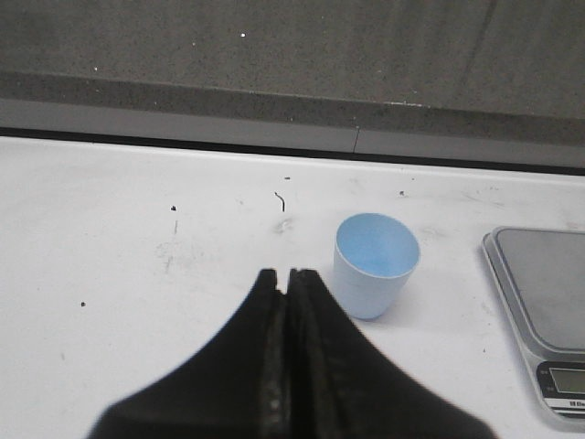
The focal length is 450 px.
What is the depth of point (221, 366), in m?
0.073
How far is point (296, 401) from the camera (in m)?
0.088
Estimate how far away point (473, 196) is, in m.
0.578
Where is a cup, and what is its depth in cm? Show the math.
Position in the image: (377, 255)
Endpoints: (373, 317), (378, 214)
Span in the image = sqrt((378 - 373)^2 + (317 - 214)^2) = 103 px
Actual span: about 9.8 cm
Depth = focal length * actual span / span in the image = 450 * 9.8 / 103 = 42.8 cm
